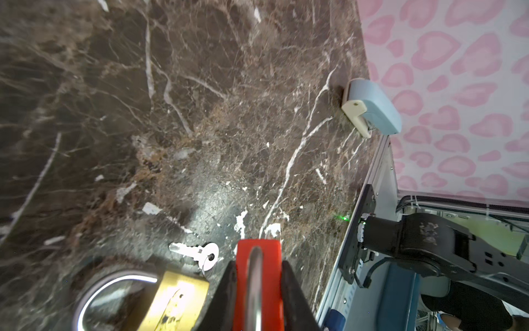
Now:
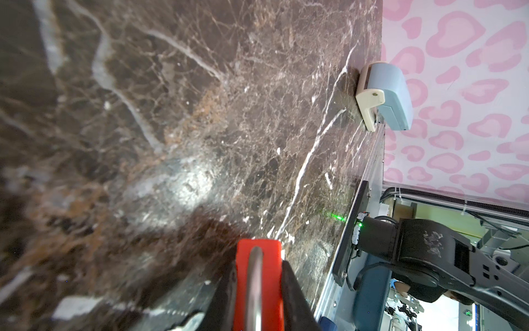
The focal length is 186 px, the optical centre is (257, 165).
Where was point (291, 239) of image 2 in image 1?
[286, 216]
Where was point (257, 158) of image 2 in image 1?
[251, 147]
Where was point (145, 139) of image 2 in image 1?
[184, 129]
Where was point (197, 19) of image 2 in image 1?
[210, 68]
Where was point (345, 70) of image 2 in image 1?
[326, 88]
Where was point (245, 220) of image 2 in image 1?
[244, 189]
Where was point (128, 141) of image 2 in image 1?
[176, 128]
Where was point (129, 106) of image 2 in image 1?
[177, 112]
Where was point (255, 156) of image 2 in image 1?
[249, 145]
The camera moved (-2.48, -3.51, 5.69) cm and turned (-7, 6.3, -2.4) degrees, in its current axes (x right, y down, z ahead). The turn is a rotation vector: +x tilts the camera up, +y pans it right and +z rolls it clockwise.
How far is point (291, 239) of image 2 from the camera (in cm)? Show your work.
In image 1: (286, 216)
Lens distortion: small
Without the rotation = (286, 216) rotated by (7, -6.3, 2.4) degrees = (263, 193)
Parallax in y = 193 − 239 = -46 px
Pixels from centre = 193 − 165 = 28 px
Depth = (focal length × move down − pixels from centre × move ahead) / parallax = (186 × (-3.51) − 28 × 5.69) / (-46) = (-652.86 − 159.32) / (-46) = -812.18 / (-46) = 17.7 cm
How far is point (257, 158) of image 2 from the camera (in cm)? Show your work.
In image 1: (251, 147)
Lens distortion: small
Without the rotation = (251, 147) rotated by (7, -6.3, 2.4) degrees = (231, 123)
Parallax in y = 123 − 158 = -35 px
Pixels from centre = 123 − 165 = -42 px
Depth = (focal length × move down − pixels from centre × move ahead) / parallax = (186 × (-3.51) − (-42) × 5.69) / (-35) = (-652.86 − (-238.98)) / (-35) = -413.88 / (-35) = 11.8 cm
